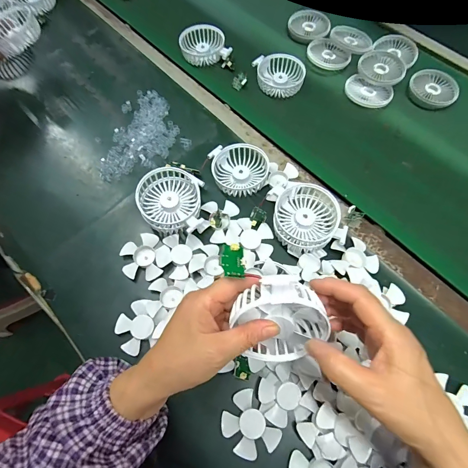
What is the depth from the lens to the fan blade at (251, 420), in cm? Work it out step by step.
Opposite edges: (233, 396), (272, 452)
Physical size parallel to the image plane ≈ 8.2 cm
Apparent size = √((272 − 233)² + (452 − 396)²) = 68 px
Focal length ≈ 310 px
Depth = focal length × physical size / apparent size = 310 × 8.2 / 68 = 37.4 cm
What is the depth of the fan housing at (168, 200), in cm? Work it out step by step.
Opposite edges: (168, 166), (168, 234)
Physical size parallel to the image plane ≈ 10.3 cm
Apparent size = 234 − 166 = 68 px
Depth = focal length × physical size / apparent size = 310 × 10.3 / 68 = 47.0 cm
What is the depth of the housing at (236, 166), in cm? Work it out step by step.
Opposite edges: (210, 169), (269, 169)
Physical size parallel to the image plane ≈ 9.4 cm
Apparent size = 269 − 210 = 59 px
Depth = focal length × physical size / apparent size = 310 × 9.4 / 59 = 49.4 cm
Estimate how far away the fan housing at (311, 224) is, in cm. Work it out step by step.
Opposite edges: (298, 183), (298, 257)
Physical size parallel to the image plane ≈ 10.7 cm
Apparent size = 257 − 183 = 74 px
Depth = focal length × physical size / apparent size = 310 × 10.7 / 74 = 44.8 cm
